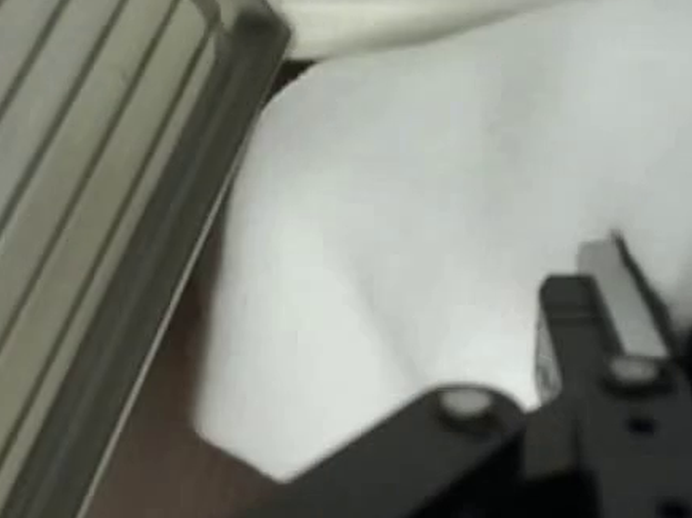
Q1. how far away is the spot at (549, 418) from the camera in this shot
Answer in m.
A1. It's about 0.128 m away.

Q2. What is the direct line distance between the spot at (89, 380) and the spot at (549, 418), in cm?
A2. Just about 13.0 cm.

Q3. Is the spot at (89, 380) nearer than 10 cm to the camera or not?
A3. No.

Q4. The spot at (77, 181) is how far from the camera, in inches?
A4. Its depth is about 9.3 in.

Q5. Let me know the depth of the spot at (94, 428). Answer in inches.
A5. 9.2 in, roughly.

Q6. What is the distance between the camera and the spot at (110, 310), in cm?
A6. I'd say 24.1 cm.

